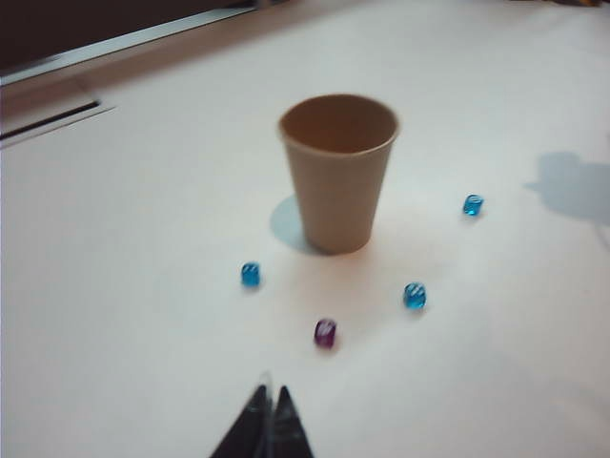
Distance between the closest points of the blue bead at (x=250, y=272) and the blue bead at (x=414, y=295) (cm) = 9.7
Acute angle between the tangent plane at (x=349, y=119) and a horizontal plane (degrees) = 75
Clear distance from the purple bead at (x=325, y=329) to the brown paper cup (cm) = 5.9
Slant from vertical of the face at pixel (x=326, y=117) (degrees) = 13
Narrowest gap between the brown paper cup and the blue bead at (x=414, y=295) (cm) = 4.5
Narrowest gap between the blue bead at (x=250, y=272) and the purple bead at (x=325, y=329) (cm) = 5.7
